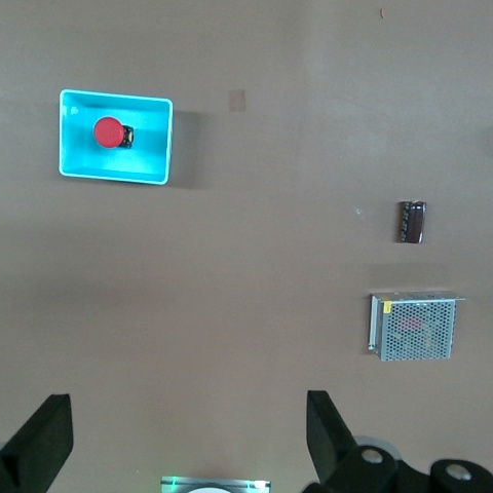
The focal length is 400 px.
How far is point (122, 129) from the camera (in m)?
0.507
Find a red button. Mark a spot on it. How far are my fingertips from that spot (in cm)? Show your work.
Where the fingertips would meet: at (191, 401), depth ≈ 16.4 cm
Red button: at (109, 130), depth ≈ 50.0 cm
Ahead = object depth - fingertip depth = 50.0 - 16.4 = 33.6 cm
Right of the fingertips ≈ -12.5 cm
Down from the fingertips ≈ -21.3 cm
Straight-line distance = √(ahead² + right² + down²) = √(33.6² + (-12.5)² + (-21.3)²) = 41.7 cm
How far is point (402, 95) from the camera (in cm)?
56.6
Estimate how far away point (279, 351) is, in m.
0.647
